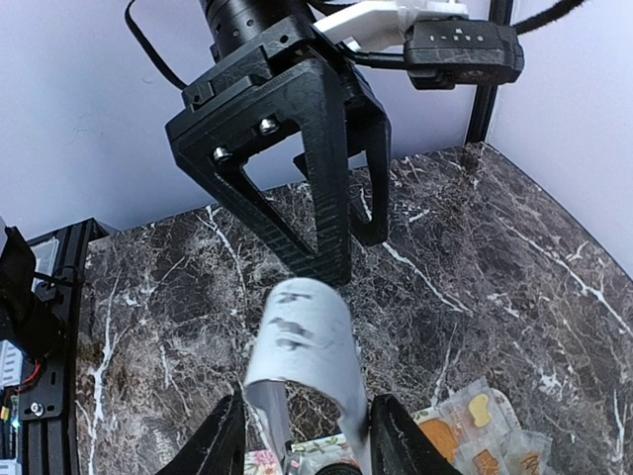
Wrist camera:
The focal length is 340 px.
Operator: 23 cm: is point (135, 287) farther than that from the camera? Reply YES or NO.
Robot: YES.
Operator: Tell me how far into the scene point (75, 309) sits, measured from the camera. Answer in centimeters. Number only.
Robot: 34.4
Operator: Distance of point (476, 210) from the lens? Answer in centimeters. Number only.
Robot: 43.9
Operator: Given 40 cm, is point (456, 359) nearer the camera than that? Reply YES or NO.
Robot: YES.
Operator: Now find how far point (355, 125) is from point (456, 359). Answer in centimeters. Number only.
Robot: 23.9
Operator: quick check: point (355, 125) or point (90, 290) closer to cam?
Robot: point (355, 125)
